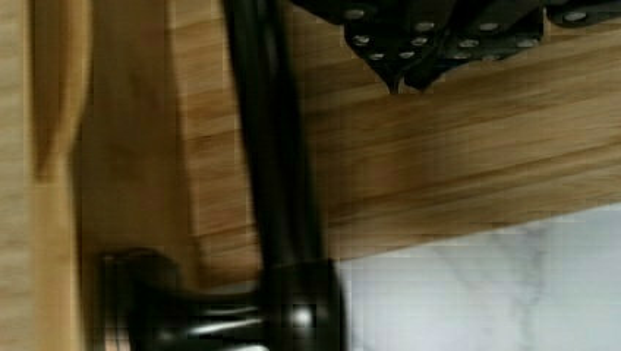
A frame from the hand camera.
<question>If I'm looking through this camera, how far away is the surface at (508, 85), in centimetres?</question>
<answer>roughly 20.9cm</answer>
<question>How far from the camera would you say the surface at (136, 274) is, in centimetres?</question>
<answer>roughly 12.9cm</answer>
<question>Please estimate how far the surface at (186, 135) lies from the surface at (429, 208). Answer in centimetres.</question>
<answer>roughly 11.8cm</answer>
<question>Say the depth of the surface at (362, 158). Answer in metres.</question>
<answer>roughly 0.208m</answer>
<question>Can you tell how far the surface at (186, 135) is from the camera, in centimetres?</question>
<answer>roughly 21.3cm</answer>
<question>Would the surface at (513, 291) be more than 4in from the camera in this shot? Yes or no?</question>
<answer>yes</answer>
